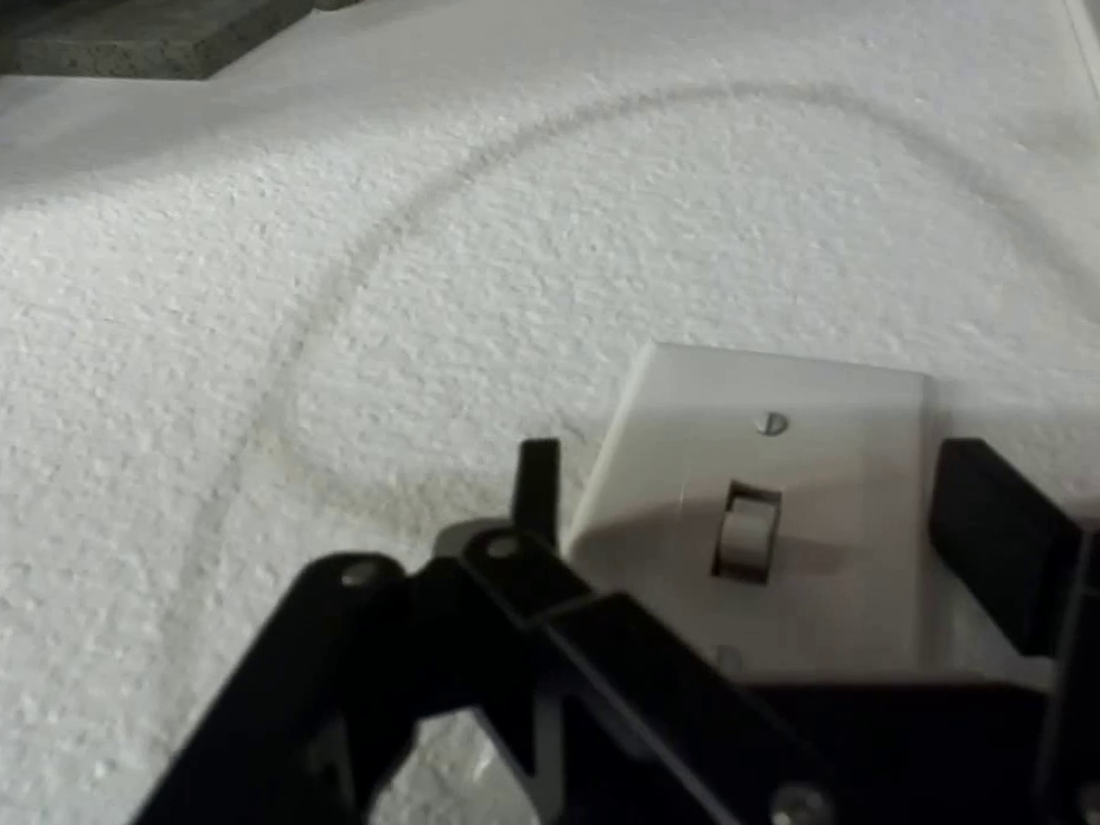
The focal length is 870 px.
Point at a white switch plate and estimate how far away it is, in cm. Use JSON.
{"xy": [827, 625], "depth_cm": 15.1}
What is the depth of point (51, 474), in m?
0.203
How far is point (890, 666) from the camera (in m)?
0.144
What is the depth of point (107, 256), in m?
0.282
